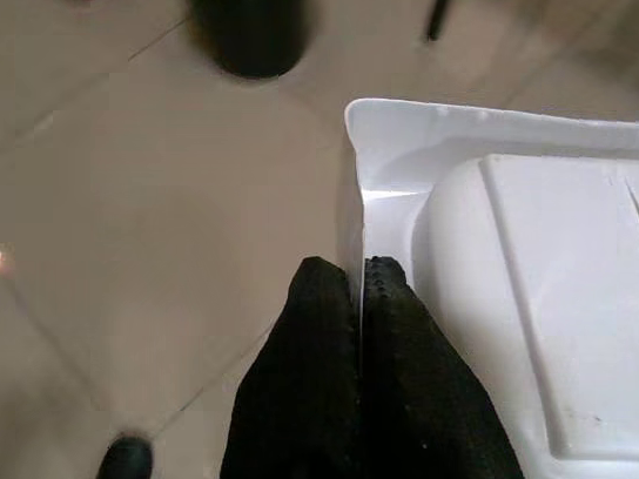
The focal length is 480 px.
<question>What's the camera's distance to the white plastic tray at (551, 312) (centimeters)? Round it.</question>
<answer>About 9 cm.</answer>
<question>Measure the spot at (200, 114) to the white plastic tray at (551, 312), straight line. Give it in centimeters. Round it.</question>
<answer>About 84 cm, straight-line.</answer>
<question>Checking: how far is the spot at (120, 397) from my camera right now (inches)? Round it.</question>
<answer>Close to 25 in.</answer>
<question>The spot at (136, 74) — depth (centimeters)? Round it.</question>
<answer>Approximately 88 cm.</answer>
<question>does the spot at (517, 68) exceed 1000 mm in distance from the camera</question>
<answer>No.</answer>
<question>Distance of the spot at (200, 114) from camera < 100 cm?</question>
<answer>Yes.</answer>
